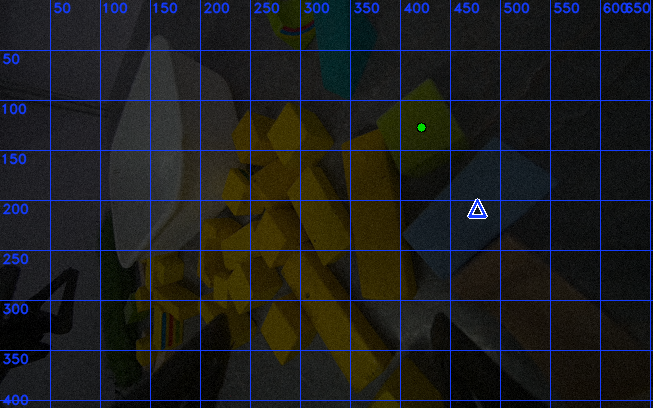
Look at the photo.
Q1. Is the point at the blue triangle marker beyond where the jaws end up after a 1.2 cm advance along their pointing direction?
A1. yes

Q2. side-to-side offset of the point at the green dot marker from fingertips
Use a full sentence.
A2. Measured sideways from the fingers, the position of the point at the green dot marker is 4.2 cm to the right.

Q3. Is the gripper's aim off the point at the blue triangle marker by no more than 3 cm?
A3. no

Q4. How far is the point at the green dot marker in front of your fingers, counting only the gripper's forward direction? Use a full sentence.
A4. Ignoring sideways offset, the point at the green dot marker is ahead of the fingertips along the approach axis by 4.4 cm.

